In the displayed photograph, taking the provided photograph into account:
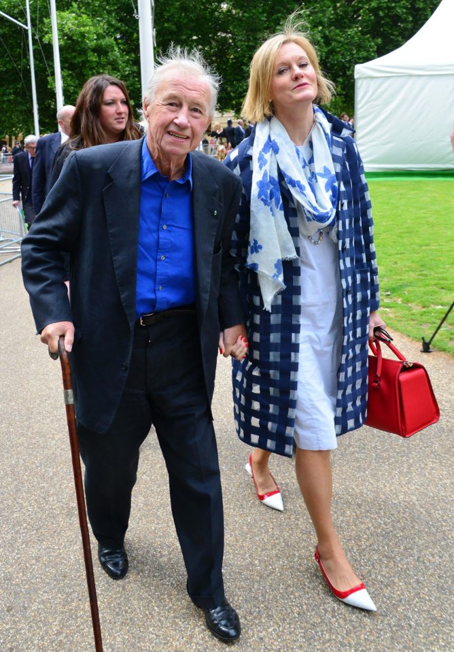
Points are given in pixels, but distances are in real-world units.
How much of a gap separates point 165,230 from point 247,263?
46cm

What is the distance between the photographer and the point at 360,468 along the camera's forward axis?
362 centimetres

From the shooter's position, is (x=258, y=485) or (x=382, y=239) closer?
(x=258, y=485)

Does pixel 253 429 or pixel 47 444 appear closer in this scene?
pixel 253 429

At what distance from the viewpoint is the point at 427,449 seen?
3.80 metres

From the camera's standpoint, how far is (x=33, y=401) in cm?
482

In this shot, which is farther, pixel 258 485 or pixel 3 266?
pixel 3 266

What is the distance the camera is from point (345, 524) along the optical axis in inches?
122

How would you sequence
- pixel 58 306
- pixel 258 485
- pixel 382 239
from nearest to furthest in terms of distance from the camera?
pixel 58 306
pixel 258 485
pixel 382 239

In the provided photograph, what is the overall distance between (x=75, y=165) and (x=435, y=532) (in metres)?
2.22

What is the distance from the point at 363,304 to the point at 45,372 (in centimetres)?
351

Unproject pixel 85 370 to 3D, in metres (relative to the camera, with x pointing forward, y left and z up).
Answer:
(2.34, 0.50, -0.16)

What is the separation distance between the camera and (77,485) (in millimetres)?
2115

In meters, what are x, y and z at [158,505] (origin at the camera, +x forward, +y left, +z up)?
(3.30, 0.35, -0.90)

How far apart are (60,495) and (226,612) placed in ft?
4.35

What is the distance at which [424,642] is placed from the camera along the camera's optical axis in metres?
2.34

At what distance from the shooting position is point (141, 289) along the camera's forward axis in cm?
223

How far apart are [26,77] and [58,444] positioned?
3406cm

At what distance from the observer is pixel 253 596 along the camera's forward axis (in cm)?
263

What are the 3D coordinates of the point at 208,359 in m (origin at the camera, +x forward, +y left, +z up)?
(2.41, 0.07, -0.12)

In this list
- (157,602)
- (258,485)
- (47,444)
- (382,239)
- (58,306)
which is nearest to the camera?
(58,306)

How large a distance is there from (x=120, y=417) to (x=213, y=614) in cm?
81

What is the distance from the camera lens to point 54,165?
4.38 metres
